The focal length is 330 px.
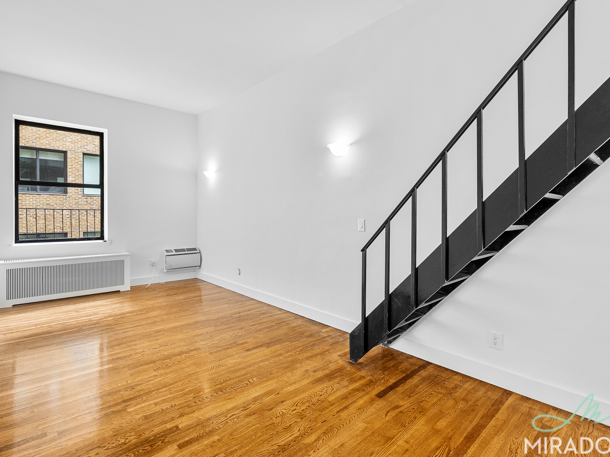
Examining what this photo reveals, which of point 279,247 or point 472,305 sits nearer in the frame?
point 472,305

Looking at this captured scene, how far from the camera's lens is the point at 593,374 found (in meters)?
2.06

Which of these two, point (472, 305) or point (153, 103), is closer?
point (472, 305)

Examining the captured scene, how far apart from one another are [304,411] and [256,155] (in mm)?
3434

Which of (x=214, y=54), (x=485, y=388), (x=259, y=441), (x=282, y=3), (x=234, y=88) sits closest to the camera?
(x=259, y=441)

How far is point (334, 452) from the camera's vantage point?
1.73 metres

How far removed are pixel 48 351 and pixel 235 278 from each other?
2580mm

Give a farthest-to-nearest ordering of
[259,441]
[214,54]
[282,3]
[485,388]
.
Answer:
[214,54], [282,3], [485,388], [259,441]

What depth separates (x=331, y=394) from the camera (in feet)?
7.51

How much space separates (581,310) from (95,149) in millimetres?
6118

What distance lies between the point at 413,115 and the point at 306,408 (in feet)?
7.98

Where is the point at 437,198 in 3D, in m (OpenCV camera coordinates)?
(1.08, -0.24, 2.76)

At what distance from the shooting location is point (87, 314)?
3974 mm

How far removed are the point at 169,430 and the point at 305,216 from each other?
258 cm

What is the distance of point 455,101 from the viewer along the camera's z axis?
8.67 feet

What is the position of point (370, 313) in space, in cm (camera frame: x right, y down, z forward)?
(54, 71, 281)

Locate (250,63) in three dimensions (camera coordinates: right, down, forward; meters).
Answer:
(-0.66, -1.98, 3.99)

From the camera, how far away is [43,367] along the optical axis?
2.58 meters

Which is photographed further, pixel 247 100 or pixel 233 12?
pixel 247 100

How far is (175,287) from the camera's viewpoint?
5404mm

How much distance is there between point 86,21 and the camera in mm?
3111

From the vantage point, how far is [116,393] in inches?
88.4

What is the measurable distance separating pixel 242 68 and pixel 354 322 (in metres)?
3.29
